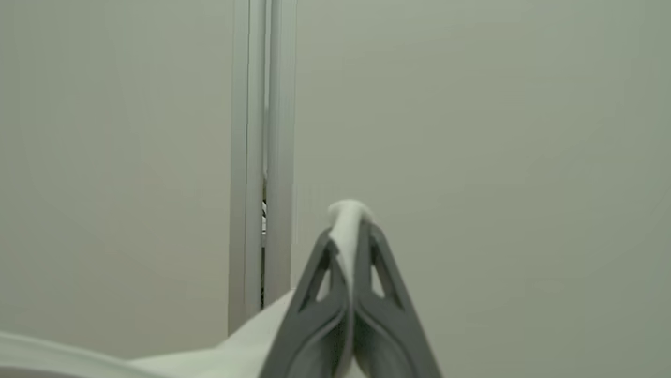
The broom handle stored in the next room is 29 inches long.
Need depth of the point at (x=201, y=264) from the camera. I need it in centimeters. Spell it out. fifty-four centimetres
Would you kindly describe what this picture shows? A grey two-fingered gripper pinches a piece of white fabric in front of plain pale panels with upright metal-looking edges and a narrow gap between them.
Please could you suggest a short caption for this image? Gripper holding white cloth near pale panels
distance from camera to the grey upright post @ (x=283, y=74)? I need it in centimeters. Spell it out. fifty-three centimetres
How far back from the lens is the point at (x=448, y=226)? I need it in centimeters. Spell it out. fifty-one centimetres
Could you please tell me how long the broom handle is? The broom handle is 29 inches long.
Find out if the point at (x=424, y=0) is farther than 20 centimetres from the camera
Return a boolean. true
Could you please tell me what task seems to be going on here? Gripping and lifting white fabric
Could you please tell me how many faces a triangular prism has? A triangular prism has five faces.
